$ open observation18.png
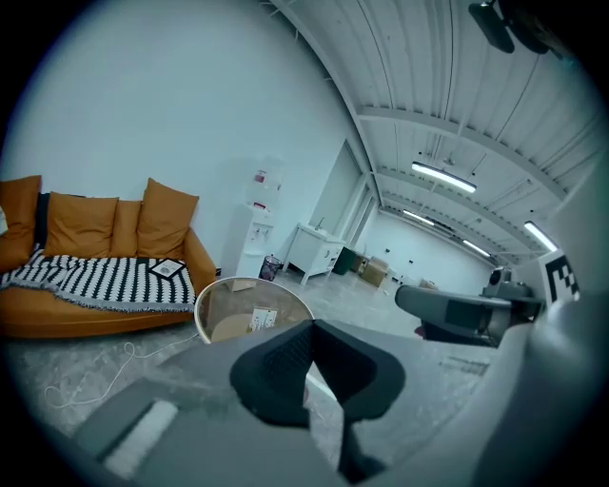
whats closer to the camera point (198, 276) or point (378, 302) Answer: Point (198, 276).
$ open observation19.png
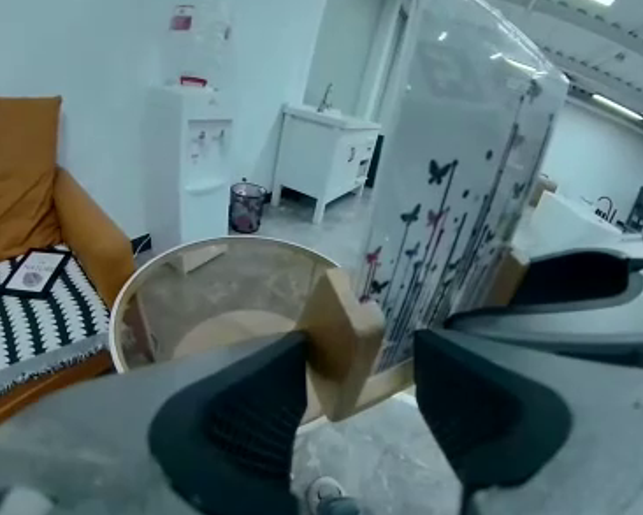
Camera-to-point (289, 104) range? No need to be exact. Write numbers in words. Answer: One hundred sixty-six centimetres.
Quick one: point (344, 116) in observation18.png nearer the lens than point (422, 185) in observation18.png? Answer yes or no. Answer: Yes.
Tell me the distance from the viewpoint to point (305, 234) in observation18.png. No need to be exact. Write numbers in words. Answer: Two hundred centimetres.
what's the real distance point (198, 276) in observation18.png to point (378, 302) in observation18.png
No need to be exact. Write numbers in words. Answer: Two hundred seventy-five centimetres.
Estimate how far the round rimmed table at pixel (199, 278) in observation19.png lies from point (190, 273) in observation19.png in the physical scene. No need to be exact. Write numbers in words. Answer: Four centimetres.
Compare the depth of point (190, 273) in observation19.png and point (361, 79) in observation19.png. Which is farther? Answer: Point (361, 79) in observation19.png.
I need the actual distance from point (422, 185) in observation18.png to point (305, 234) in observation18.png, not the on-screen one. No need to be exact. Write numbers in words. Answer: Two hundred eighty-three centimetres.
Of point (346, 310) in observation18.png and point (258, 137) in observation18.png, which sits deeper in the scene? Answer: Point (346, 310) in observation18.png.
